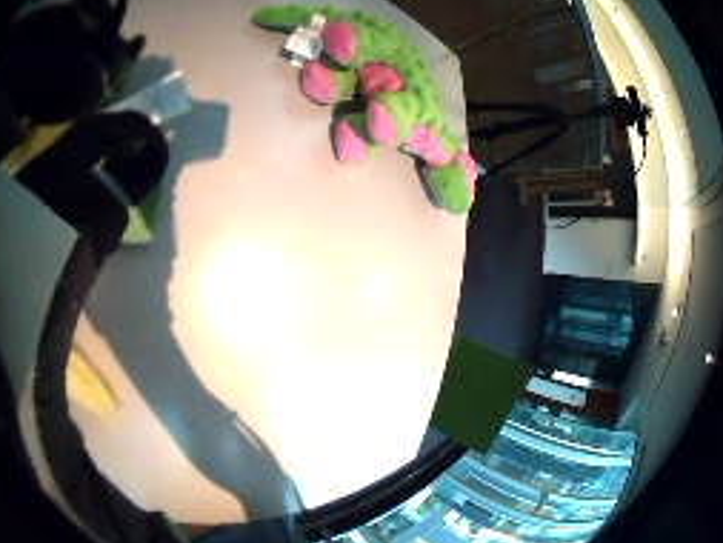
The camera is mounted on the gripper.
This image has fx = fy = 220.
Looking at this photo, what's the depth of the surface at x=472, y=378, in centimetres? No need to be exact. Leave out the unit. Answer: 78
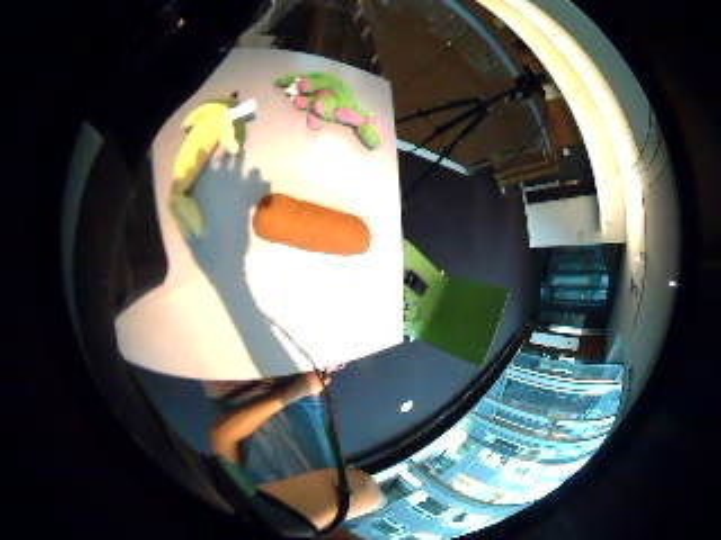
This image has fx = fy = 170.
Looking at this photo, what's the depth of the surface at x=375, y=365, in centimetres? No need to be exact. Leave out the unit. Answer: 136
